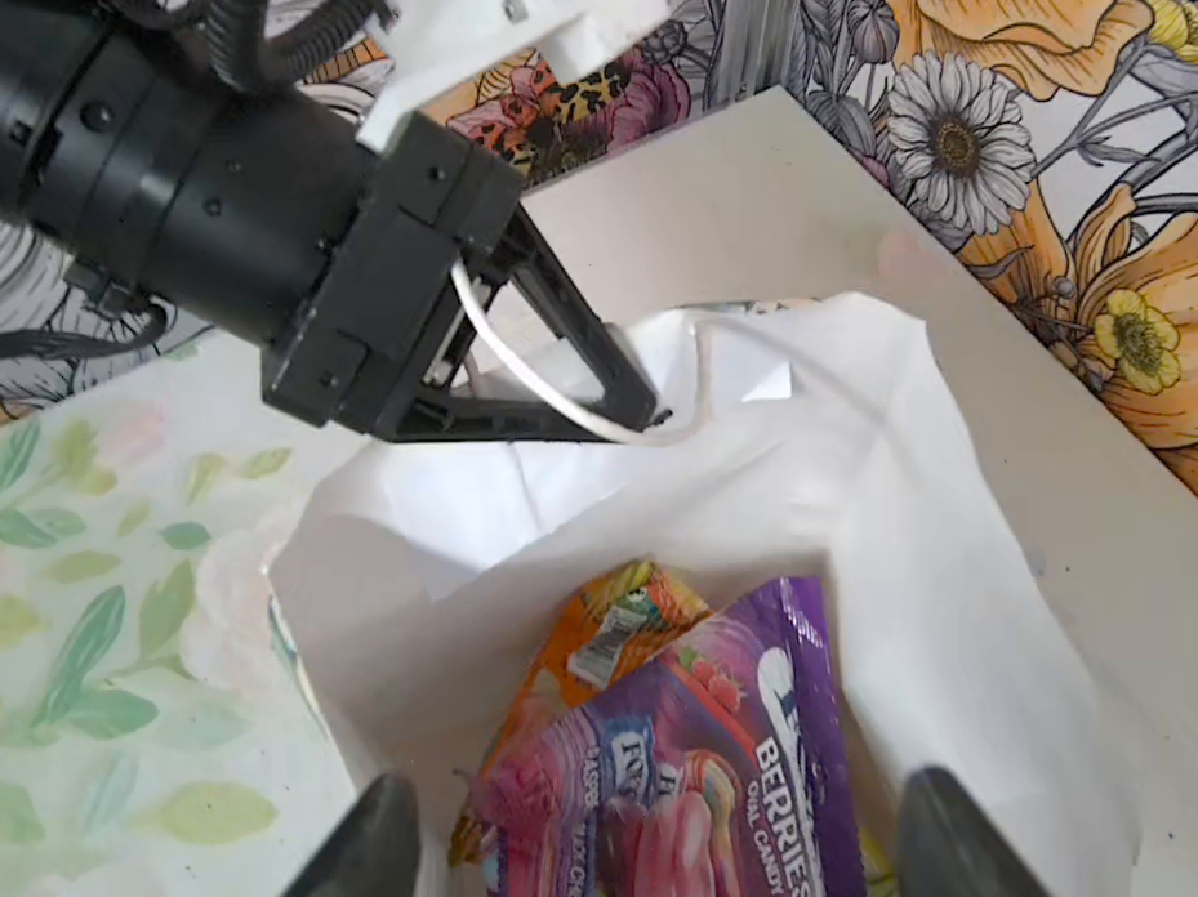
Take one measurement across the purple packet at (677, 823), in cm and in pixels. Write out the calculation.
True size ≈ 12.3 cm
Opposite edges: (494, 852), (852, 797)
Size in the image = sqrt((852 - 494)^2 + (852 - 797)^2) = 362 px
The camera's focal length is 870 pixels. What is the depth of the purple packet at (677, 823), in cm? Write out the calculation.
Distance = focal length * true size / size in the image = 870 * 12.3 / 362 = 29.6 cm
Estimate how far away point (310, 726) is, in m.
0.429
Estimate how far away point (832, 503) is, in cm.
31.7
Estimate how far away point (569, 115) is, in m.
0.668
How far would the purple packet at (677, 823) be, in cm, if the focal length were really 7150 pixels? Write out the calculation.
Distance = focal length * true size / size in the image = 7150 * 12.3 / 362 = 242.9 cm
